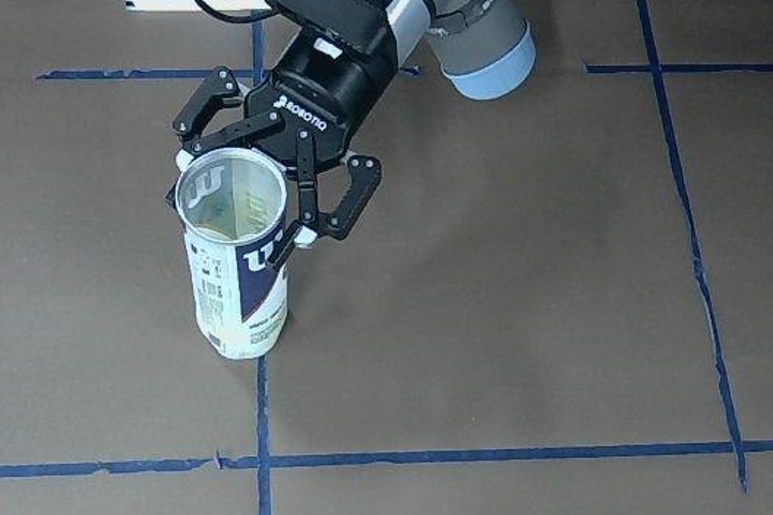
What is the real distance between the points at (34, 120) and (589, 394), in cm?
57.3
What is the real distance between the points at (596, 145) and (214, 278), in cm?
44.1
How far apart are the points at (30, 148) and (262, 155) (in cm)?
33.6
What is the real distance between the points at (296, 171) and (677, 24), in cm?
55.4
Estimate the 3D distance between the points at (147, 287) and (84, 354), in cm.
8.2
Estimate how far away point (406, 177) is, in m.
0.958
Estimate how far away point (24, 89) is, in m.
0.975
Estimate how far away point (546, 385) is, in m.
0.878
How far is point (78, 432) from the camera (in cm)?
84.1
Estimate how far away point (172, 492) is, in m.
0.818
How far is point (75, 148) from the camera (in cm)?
95.4
